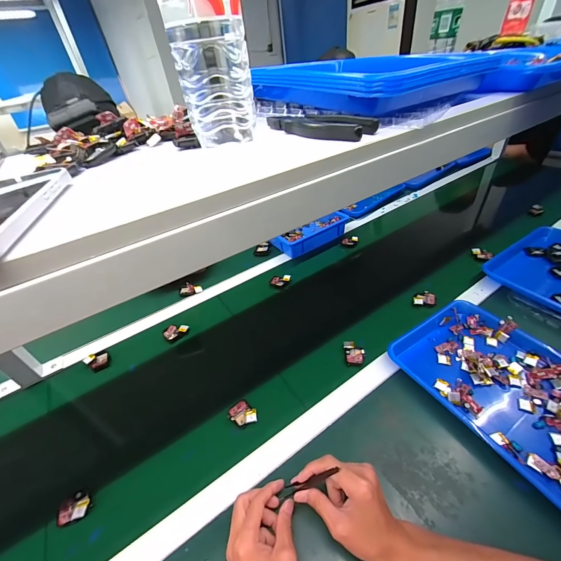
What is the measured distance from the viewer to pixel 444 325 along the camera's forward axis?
600mm

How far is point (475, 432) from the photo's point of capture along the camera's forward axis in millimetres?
422

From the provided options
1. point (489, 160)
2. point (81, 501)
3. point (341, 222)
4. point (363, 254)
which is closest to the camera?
point (81, 501)

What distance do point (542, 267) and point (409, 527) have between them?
69.0 centimetres

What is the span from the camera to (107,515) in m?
0.408

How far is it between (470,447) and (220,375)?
2.008 feet

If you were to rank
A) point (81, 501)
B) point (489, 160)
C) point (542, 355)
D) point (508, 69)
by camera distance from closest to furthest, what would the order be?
point (508, 69), point (81, 501), point (542, 355), point (489, 160)

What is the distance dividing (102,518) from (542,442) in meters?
0.654

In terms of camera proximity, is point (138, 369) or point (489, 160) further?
point (489, 160)

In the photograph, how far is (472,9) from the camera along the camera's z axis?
0.689 metres

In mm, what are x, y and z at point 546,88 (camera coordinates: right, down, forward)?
(402, -290, 425)

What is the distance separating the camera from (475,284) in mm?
687

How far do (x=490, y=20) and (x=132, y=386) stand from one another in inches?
54.28

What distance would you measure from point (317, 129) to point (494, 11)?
0.851 m

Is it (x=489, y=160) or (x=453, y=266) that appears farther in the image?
(x=489, y=160)

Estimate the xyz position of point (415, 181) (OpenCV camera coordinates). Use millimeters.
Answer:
(551, -404, 1150)

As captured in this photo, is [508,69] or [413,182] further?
[413,182]

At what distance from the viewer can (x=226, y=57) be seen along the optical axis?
0.257 m

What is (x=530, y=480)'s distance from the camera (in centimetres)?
37.1

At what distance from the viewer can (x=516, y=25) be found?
82.7 centimetres

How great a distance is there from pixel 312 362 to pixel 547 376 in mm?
401

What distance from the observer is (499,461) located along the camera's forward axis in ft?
1.318

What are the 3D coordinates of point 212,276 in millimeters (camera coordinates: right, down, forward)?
(-198, -13, 822)
